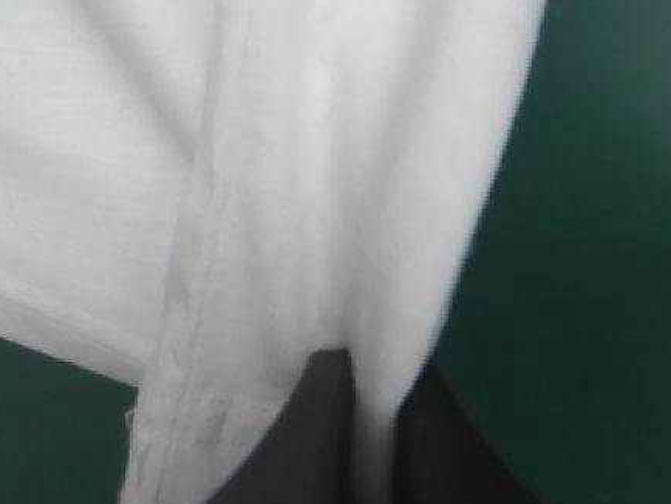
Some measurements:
Query: Compute the depth of the point at x=28, y=456 in camera coordinates. Report lengths in mm. Just the number.
Result: 200
Query: Distance from camera: which is greater, the T-shirt seen at x=181, y=104 or the point at x=600, y=211?
Result: T-shirt seen at x=181, y=104
Query: What is the distance between the camera and the point at x=147, y=169, in mm? Just the number.
Result: 177
Query: If you stretched a string from the T-shirt seen at x=181, y=104 straight to the point at x=28, y=456, how long would it be, in mm? Just the number.
Result: 100
